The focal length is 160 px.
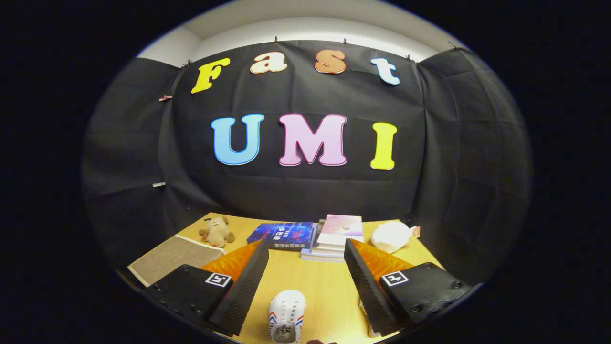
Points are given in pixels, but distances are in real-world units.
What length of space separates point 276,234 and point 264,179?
38.5 centimetres

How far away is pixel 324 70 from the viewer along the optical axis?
701 millimetres

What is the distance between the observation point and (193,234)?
1.967 feet

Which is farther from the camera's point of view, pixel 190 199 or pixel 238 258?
pixel 190 199

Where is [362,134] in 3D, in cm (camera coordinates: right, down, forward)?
(28.9, -26.9, 78.9)

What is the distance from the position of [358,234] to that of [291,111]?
0.741m

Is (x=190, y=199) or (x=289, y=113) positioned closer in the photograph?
(x=289, y=113)

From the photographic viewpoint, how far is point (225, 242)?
1.876 feet

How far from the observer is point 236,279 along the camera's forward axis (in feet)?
0.228

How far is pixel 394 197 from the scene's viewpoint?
2.839 feet

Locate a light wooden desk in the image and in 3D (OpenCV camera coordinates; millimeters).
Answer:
(324, 286), at (46, 372, 358)

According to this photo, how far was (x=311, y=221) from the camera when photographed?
2.940 feet

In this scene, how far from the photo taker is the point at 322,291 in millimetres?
339

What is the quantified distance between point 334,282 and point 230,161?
853 millimetres

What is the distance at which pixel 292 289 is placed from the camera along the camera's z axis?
346 mm

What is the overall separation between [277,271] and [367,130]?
0.862 meters

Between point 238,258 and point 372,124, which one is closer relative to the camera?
point 238,258

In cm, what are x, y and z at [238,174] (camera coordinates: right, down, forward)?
(-41.1, -2.7, 85.2)
